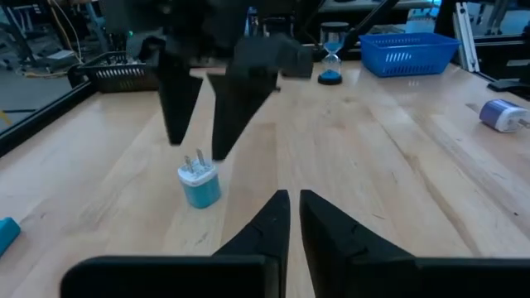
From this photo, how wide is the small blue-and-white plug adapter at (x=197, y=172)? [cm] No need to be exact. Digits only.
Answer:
3
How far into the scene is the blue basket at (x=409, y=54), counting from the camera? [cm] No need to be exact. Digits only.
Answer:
47
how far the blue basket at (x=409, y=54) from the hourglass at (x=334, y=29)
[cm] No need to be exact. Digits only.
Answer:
15
